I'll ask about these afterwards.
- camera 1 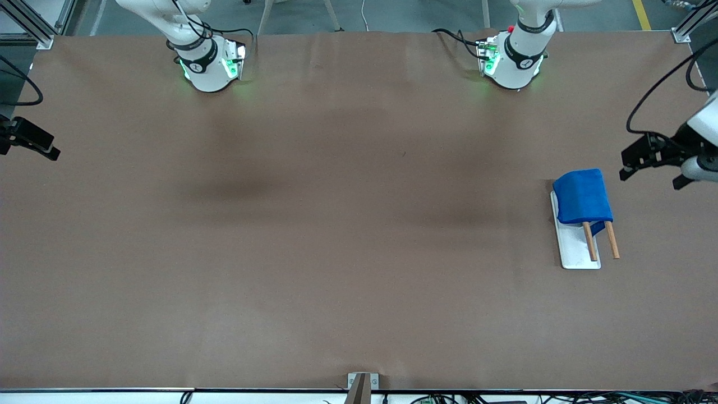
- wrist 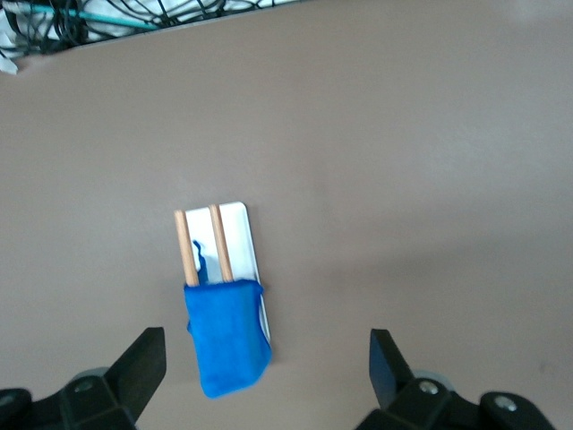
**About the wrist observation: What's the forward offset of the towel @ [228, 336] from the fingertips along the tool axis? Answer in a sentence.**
The remaining forward travel before the fingers are even with the towel @ [228, 336] is 306 millimeters.

